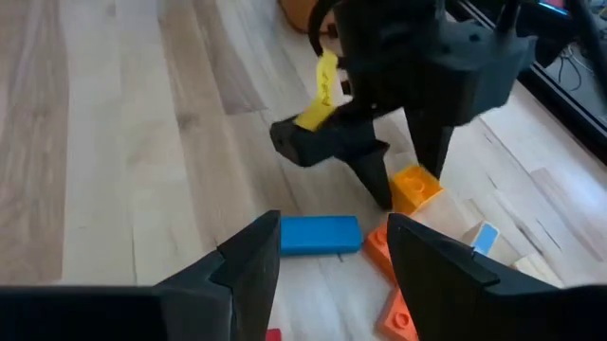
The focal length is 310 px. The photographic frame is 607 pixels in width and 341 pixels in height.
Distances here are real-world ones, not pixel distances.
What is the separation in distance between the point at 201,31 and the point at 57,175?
0.716 ft

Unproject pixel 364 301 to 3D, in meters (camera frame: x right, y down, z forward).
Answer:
(0.040, 0.089, 0.212)

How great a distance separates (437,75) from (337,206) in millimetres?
126

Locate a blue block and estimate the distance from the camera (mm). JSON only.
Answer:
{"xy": [319, 235], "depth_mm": 219}

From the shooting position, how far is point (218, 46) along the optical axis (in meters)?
0.346

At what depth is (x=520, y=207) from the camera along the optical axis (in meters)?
0.273

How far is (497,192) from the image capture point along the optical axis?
0.279 meters

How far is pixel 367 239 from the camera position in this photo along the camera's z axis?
225 millimetres

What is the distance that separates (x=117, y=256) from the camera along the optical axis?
0.208 metres

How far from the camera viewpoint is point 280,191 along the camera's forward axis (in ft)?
0.826

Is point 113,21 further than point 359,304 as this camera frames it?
Yes

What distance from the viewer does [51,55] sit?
0.306m

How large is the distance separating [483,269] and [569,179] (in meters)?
0.321

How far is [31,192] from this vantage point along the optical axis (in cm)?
22.5

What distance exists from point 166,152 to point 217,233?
8.8 cm

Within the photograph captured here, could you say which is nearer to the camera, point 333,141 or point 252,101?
point 333,141

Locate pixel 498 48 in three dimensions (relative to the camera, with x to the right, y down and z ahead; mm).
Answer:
(96, -63, 154)

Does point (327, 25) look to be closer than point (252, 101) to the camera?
No
